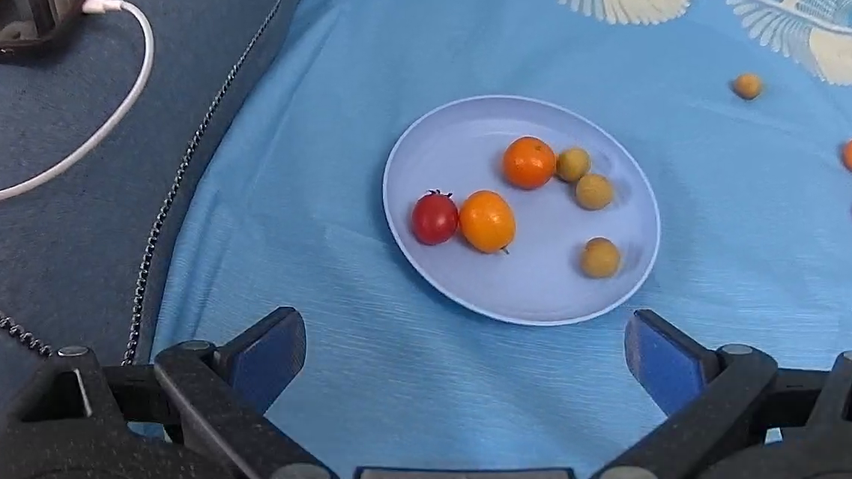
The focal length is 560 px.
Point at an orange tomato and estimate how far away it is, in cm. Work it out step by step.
Position in the image: (486, 220)
Opposite edges: (487, 190), (487, 253)
Span in pixels = 253 - 190 = 63 px
Real span ≈ 4.0 cm
Distance = focal length · real span / span in pixels = 560 · 4.0 / 63 = 35.6 cm
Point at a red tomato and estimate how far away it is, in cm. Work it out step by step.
Position in the image: (434, 217)
Opposite edges: (416, 238), (453, 201)
Span in pixels = √((453 - 416)² + (238 - 201)²) = 52 px
Real span ≈ 3.3 cm
Distance = focal length · real span / span in pixels = 560 · 3.3 / 52 = 35.5 cm
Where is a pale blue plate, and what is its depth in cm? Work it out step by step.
Position in the image: (530, 291)
Opposite edges: (385, 165), (657, 256)
Span in pixels = √((657 - 385)² + (256 - 165)²) = 287 px
Real span ≈ 19.5 cm
Distance = focal length · real span / span in pixels = 560 · 19.5 / 287 = 38.0 cm
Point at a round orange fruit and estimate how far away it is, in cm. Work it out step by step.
Position in the image: (527, 163)
Opposite edges: (508, 183), (547, 144)
Span in pixels = √((547 - 508)² + (183 - 144)²) = 55 px
Real span ≈ 3.9 cm
Distance = focal length · real span / span in pixels = 560 · 3.9 / 55 = 39.7 cm
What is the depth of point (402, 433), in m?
0.281
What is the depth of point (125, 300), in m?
0.253
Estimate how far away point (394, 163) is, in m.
0.375
